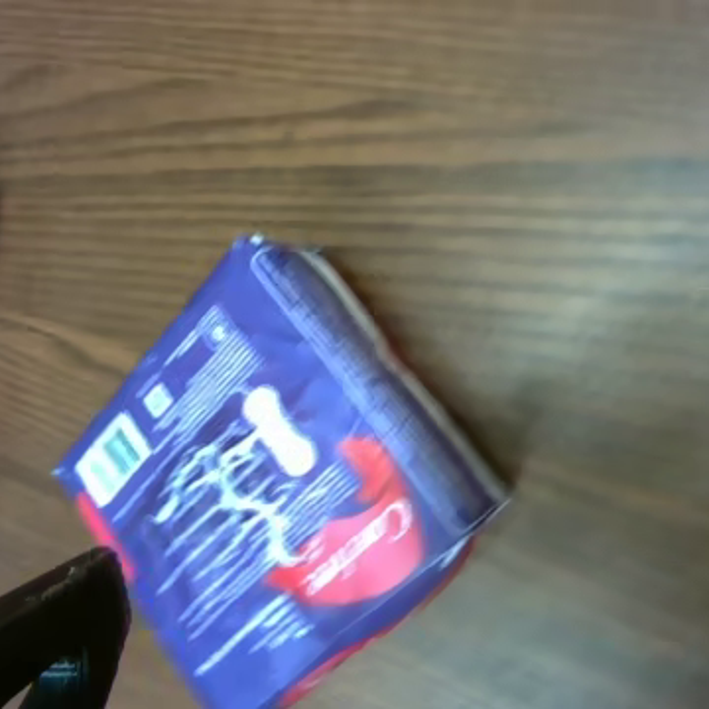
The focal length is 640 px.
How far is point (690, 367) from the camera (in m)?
0.209
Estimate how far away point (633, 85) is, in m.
0.213
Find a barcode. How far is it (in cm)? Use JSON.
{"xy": [111, 461], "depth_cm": 22.1}
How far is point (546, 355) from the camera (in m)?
0.224
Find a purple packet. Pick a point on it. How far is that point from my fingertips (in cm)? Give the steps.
Where the fingertips would meet: at (430, 586), depth: about 9.5 cm
Purple packet: at (276, 479), depth: about 19.5 cm
Forward = object depth - fingertip depth = 19.5 - 9.5 = 10.0 cm
Right of the fingertips: about -4.7 cm
Down from the fingertips: about 0.4 cm
Straight-line distance = sqrt(forward^2 + right^2 + down^2) = sqrt(10.0^2 + (-4.7)^2 + 0.4^2) = 11.1 cm
